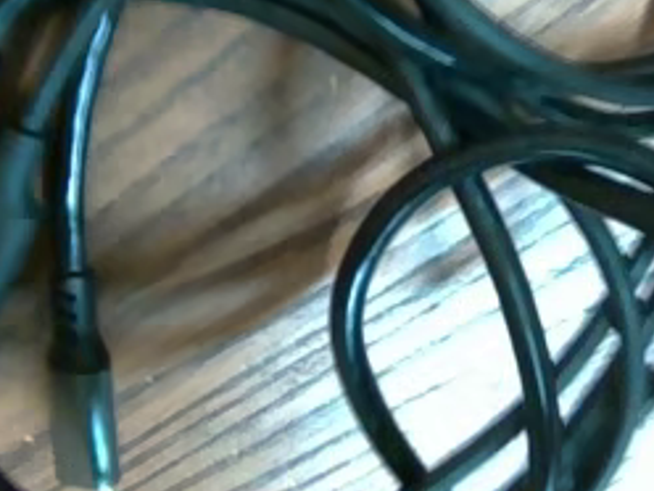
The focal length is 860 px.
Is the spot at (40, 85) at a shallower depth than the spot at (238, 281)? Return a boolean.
true
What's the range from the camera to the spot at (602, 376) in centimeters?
15.8 cm, roughly.
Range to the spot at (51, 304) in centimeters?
The camera is 14.7 cm from the spot at (51, 304).
